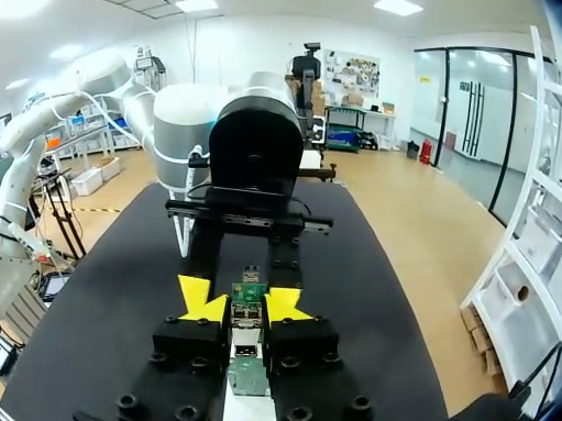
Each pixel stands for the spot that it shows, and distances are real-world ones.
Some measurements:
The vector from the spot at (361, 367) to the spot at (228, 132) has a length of 33 centimetres.
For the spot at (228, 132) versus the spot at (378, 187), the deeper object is the spot at (378, 187).
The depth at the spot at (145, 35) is 288 centimetres.
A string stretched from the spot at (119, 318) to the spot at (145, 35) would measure 490 centimetres.
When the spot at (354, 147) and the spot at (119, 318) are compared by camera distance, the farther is the spot at (354, 147).
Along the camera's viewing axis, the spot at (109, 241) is 44 centimetres out.
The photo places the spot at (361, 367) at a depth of 25 centimetres.
